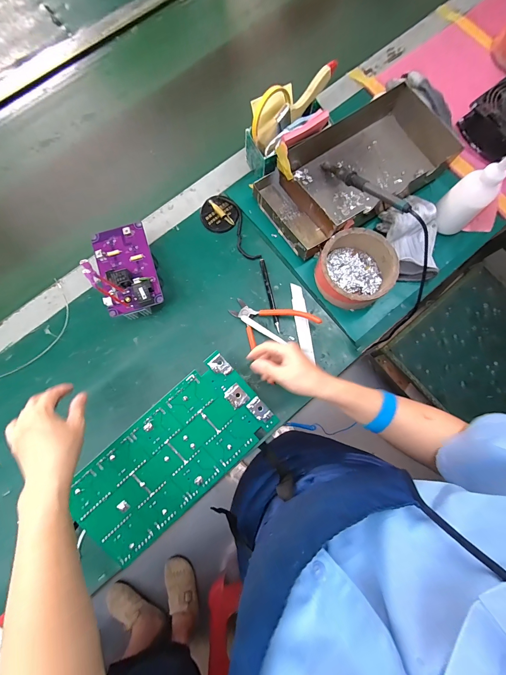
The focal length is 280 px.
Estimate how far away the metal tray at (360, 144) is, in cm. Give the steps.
Opposite edges: (272, 223), (436, 116)
Actual span: about 35.3 cm
Span in pixels = sqrt((436 - 272)^2 + (223 - 116)^2) = 196 px
Depth = focal length * actual span / span in pixels = 280 * 35.3 / 196 = 50.4 cm
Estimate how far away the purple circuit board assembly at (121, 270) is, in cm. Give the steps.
Opposite edges: (106, 230), (136, 317)
Actual span: about 15.1 cm
Span in pixels = sqrt((136 - 106)^2 + (317 - 230)^2) = 92 px
Depth = focal length * actual span / span in pixels = 280 * 15.1 / 92 = 46.0 cm
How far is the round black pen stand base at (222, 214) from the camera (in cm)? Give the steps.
Opposite edges: (200, 214), (239, 214)
Actual span: about 7.2 cm
Span in pixels = 239 - 200 = 39 px
Depth = focal length * actual span / span in pixels = 280 * 7.2 / 39 = 51.7 cm
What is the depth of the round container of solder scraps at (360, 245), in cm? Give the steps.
Opposite edges: (314, 269), (399, 269)
Actual span: about 14.3 cm
Span in pixels = 399 - 314 = 85 px
Depth = focal length * actual span / span in pixels = 280 * 14.3 / 85 = 47.1 cm
